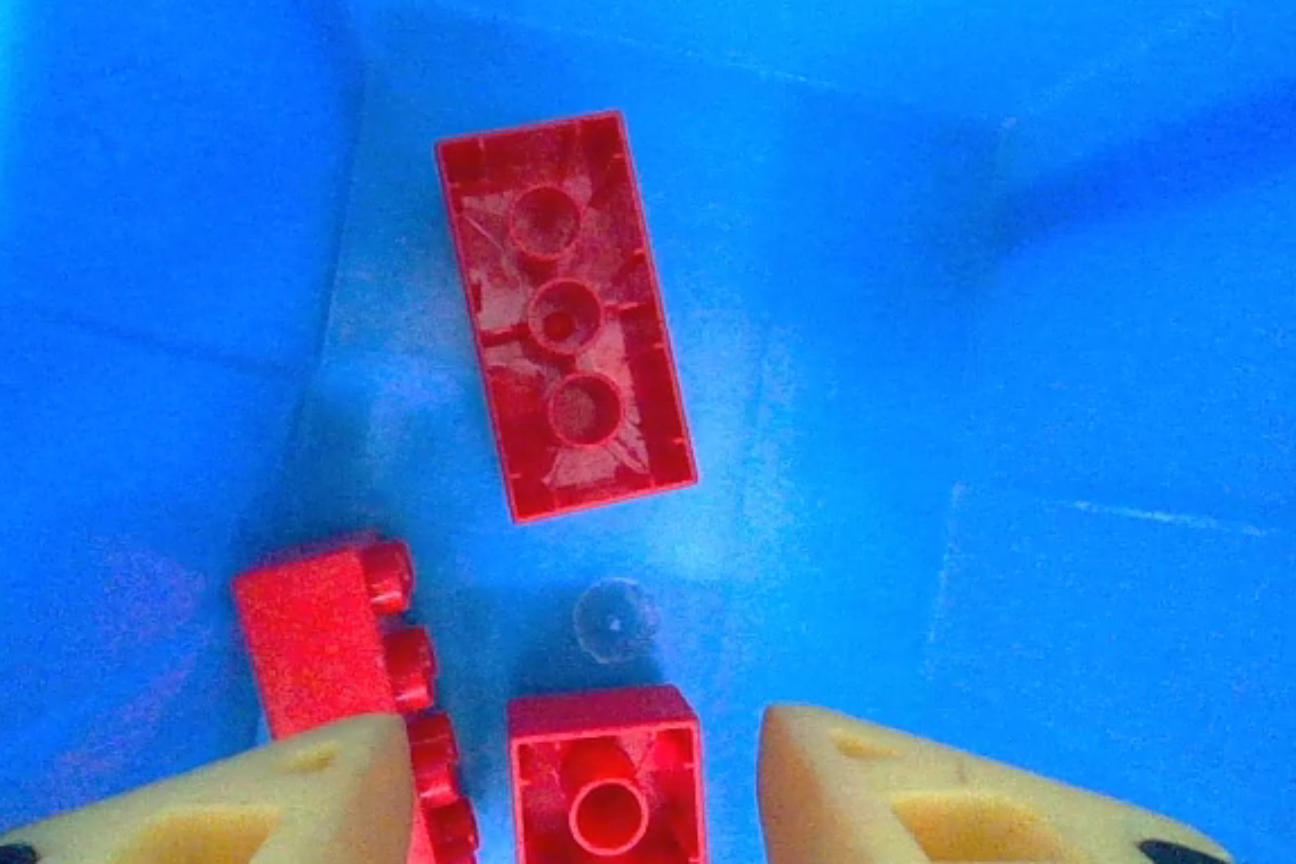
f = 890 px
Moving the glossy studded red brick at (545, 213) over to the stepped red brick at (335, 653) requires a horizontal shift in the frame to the left.
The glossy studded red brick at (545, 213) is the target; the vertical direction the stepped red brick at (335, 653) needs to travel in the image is up.
